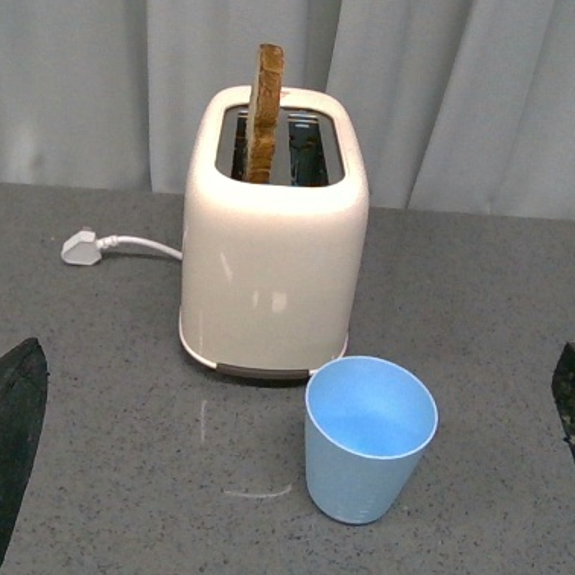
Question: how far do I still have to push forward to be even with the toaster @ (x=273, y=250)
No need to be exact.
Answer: Around 27 cm

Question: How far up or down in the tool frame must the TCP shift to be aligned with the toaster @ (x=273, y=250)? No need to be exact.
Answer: 13 cm down

